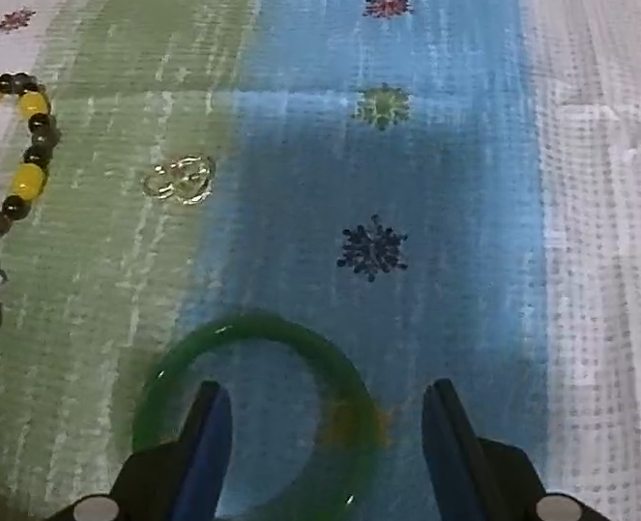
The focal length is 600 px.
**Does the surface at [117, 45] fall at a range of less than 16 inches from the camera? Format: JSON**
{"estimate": true}

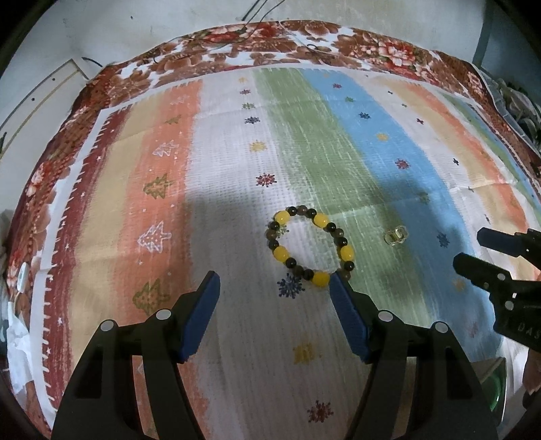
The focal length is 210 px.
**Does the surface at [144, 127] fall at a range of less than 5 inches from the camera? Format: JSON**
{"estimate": false}

